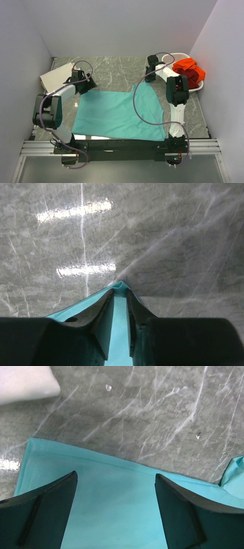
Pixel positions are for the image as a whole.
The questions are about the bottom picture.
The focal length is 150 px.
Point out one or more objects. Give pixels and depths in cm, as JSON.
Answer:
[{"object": "teal cloth", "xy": [115, 511], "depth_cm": 22.2}]

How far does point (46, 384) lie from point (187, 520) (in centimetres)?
12.6

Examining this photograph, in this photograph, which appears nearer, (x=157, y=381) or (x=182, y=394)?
(x=157, y=381)

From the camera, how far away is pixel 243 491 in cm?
37.0

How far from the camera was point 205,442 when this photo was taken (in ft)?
0.882

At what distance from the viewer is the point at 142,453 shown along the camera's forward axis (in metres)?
0.214

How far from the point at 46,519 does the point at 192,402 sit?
9.52 inches

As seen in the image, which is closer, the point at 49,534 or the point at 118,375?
the point at 49,534

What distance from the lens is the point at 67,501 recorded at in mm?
123

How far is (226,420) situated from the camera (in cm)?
27.8

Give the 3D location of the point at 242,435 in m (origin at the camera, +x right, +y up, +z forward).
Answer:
(0.262, 0.049, 0.318)

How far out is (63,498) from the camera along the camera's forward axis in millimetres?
116

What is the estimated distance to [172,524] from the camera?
0.099m

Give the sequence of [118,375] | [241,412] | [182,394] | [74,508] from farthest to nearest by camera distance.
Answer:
[241,412] > [182,394] > [74,508] > [118,375]

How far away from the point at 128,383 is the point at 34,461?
0.137m

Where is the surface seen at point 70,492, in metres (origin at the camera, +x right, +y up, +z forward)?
(-0.045, -0.030, 0.131)

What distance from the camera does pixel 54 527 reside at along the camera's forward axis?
10.1 cm

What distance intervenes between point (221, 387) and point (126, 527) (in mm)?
281
